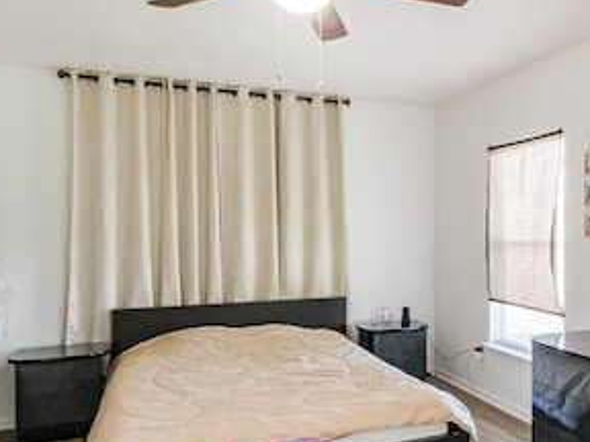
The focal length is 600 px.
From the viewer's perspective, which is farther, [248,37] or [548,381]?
[248,37]

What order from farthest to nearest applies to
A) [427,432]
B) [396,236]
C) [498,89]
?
[396,236], [498,89], [427,432]

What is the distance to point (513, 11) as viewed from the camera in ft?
9.83

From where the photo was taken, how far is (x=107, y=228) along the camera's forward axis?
4.77m

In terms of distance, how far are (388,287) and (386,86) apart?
1.85m

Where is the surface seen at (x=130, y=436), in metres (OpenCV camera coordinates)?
(-0.67, 0.93, 2.79)

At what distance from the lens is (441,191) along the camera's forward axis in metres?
5.44

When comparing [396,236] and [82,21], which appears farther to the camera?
[396,236]

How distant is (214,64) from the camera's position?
4.49m

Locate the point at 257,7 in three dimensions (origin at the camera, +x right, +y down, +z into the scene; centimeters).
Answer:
(-17, -112, 325)

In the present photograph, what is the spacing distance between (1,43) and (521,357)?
13.3 ft

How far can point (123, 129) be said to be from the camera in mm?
4898

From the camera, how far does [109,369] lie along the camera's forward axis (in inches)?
182

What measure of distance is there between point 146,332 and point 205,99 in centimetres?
185

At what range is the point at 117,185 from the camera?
484 cm

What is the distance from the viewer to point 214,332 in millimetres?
4601

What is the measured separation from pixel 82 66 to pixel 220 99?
3.14ft

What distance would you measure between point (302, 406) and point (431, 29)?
7.20 feet

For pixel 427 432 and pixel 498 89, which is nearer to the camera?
pixel 427 432

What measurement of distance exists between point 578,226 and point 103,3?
2.97m

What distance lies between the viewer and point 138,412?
3068mm

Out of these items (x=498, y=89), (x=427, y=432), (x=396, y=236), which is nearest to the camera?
(x=427, y=432)

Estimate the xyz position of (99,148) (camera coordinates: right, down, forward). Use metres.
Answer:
(-1.37, -0.54, 4.84)
